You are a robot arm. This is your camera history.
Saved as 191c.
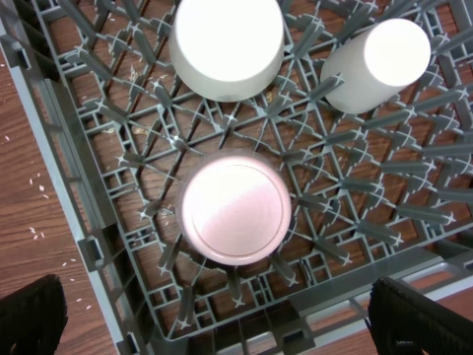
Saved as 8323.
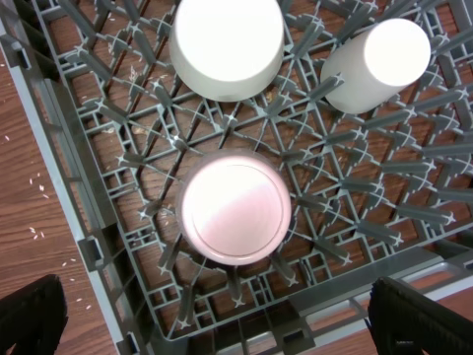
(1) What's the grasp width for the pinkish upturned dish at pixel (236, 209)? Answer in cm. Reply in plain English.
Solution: In reality, the pinkish upturned dish at pixel (236, 209) is 10.2 cm wide.
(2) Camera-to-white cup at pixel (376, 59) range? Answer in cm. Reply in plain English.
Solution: Looking through the camera, the white cup at pixel (376, 59) is about 26.1 cm away.
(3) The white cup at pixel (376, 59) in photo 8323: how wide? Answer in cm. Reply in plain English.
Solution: From the image, the width of the white cup at pixel (376, 59) in photo 8323 is estimated at 6.1 cm.
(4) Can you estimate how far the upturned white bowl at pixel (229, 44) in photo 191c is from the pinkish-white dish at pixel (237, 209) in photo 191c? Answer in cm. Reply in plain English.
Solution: From the pinkish-white dish at pixel (237, 209) in photo 191c to the upturned white bowl at pixel (229, 44) in photo 191c it is 14.5 cm.
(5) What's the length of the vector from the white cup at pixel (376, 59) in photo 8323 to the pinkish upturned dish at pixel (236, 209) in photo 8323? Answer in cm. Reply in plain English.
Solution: distance from the white cup at pixel (376, 59) in photo 8323 to the pinkish upturned dish at pixel (236, 209) in photo 8323 is roughly 17.0 cm
